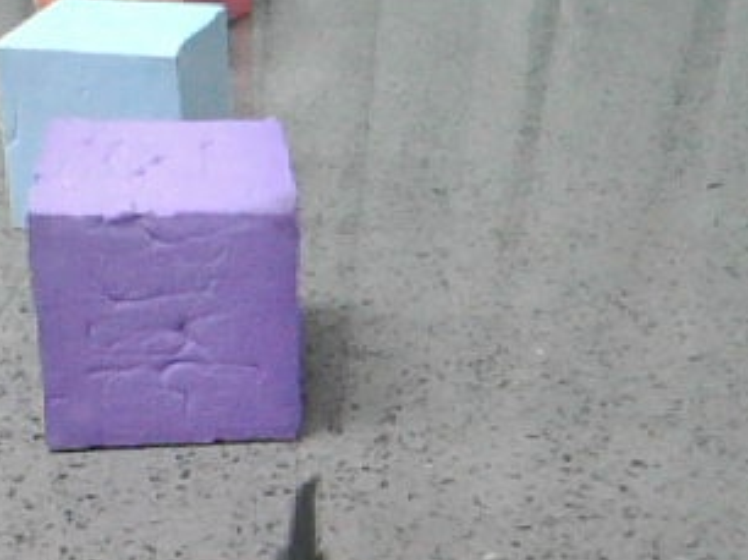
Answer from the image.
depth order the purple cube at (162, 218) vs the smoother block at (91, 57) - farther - The smoother block.
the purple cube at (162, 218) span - 3.1 inches.
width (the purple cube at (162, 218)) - 2.2 inches.
